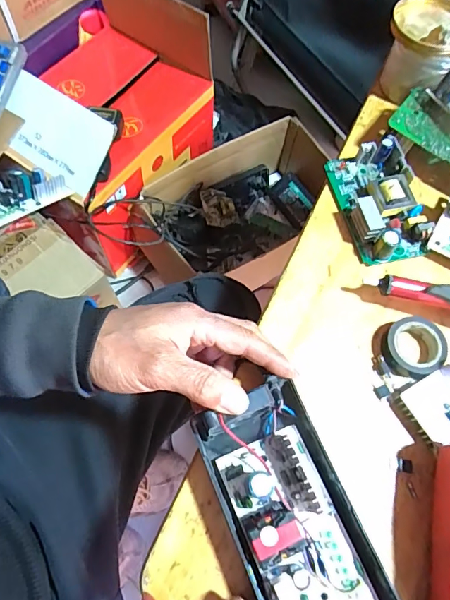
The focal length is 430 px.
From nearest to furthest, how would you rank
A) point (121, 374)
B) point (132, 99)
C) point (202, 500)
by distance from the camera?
point (121, 374) → point (202, 500) → point (132, 99)

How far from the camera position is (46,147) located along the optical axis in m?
0.761

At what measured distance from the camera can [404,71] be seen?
1.546ft

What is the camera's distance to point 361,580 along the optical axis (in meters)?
0.293

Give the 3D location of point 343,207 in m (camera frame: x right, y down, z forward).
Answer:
(0.117, -0.092, 0.429)

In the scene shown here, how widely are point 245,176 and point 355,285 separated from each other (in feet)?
2.210

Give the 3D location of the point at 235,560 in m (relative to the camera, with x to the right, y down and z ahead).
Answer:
(0.007, 0.184, 0.306)

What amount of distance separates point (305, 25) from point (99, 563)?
1009 millimetres

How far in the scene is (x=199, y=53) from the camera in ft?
2.728

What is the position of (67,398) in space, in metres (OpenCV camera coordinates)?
(-0.168, 0.105, 0.460)

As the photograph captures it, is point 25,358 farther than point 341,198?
No

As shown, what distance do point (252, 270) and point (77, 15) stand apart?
0.625 m

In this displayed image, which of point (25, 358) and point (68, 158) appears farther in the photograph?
point (68, 158)

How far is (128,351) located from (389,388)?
0.217 meters

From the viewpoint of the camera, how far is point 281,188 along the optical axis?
1.037 m

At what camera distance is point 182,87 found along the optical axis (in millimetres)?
868

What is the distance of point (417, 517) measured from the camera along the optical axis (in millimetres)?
321

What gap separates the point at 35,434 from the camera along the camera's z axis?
1.406 feet

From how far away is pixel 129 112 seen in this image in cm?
87.0

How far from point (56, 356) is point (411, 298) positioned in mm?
287

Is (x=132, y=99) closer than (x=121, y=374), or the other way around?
(x=121, y=374)

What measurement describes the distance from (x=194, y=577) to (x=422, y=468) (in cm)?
18.8

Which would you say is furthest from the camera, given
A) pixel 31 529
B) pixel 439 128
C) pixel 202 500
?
pixel 439 128
